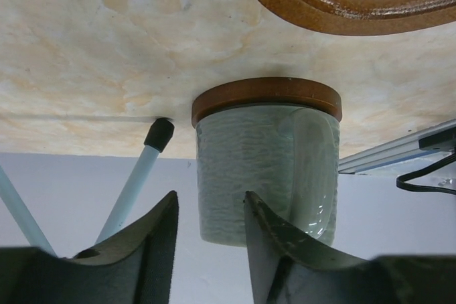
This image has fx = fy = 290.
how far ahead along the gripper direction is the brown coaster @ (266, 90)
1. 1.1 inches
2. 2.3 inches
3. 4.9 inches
2
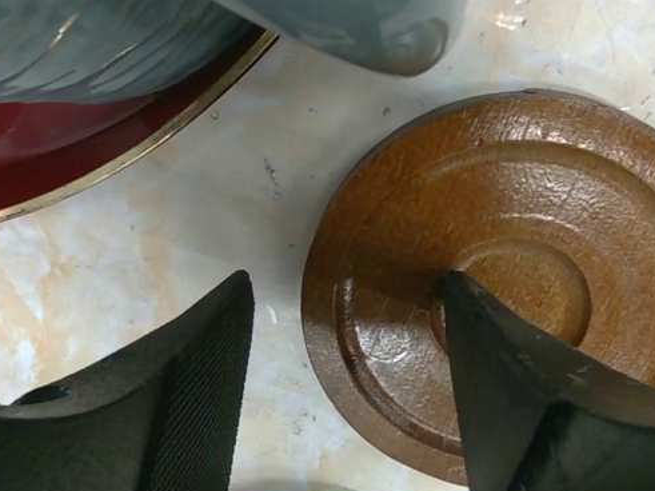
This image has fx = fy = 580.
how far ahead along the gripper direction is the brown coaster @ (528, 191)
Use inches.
0.4 inches
